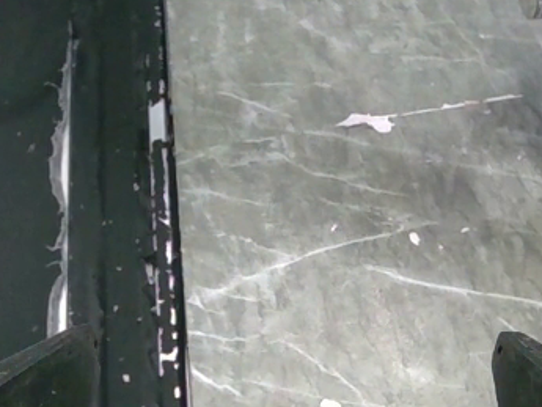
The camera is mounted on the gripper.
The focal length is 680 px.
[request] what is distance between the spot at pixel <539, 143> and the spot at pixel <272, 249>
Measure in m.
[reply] 0.171 meters.
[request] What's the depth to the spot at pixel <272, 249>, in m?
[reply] 0.392 meters.
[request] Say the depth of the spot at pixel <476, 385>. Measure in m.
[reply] 0.339 meters.
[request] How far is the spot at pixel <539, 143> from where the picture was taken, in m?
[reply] 0.401 meters.
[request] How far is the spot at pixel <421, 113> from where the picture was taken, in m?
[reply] 0.422 meters.
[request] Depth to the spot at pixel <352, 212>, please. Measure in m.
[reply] 0.396 meters.
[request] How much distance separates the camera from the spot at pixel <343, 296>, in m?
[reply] 0.373 meters.
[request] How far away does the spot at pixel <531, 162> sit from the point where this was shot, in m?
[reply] 0.395 meters.
